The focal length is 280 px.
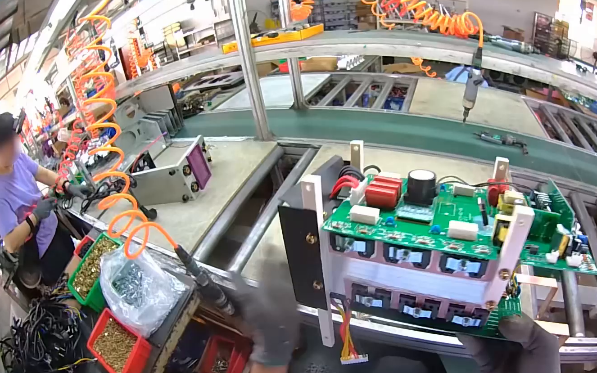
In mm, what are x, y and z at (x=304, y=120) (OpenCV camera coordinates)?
(22, -324, 1343)

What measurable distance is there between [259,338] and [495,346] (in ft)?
0.955

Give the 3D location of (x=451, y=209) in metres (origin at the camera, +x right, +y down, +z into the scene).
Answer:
(0.136, 0.018, 0.219)

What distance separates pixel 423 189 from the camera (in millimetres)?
216

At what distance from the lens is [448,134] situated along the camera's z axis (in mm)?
995

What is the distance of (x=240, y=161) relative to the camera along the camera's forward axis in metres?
1.108

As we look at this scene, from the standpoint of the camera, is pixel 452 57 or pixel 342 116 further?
pixel 342 116

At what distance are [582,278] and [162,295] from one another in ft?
6.501

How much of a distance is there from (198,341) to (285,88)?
129.0 centimetres

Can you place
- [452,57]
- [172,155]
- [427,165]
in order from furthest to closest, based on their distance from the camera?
1. [172,155]
2. [427,165]
3. [452,57]

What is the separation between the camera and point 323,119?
1307 millimetres

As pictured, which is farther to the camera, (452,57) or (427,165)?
(427,165)

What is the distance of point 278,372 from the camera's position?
1.109 ft

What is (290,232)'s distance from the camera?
0.787 feet

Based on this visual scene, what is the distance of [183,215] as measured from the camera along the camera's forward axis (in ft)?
2.967

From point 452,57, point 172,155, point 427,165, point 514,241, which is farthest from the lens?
point 172,155

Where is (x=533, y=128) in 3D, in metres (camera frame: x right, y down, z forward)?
(1.142, -0.349, 0.999)

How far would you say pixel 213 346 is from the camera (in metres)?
0.852

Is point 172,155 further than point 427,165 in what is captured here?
Yes

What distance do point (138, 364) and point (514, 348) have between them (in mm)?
694

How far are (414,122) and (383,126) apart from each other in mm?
144

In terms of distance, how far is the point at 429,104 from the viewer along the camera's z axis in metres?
1.248

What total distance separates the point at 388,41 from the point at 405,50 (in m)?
0.061
